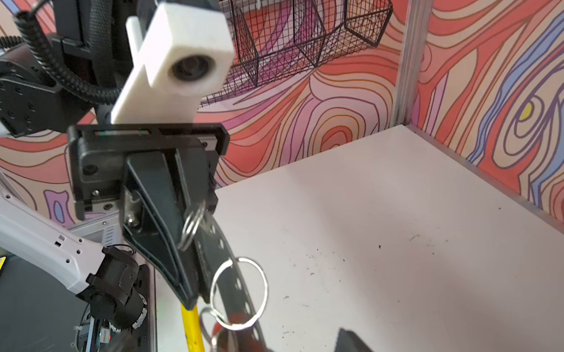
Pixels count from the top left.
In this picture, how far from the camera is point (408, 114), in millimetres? 882 mm
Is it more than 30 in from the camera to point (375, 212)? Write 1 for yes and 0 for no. 0
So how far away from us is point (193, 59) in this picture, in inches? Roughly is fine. 5 in
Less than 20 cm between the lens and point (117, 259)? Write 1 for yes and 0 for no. 0
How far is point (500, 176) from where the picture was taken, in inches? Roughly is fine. 27 in
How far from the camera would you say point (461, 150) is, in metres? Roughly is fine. 0.76 m
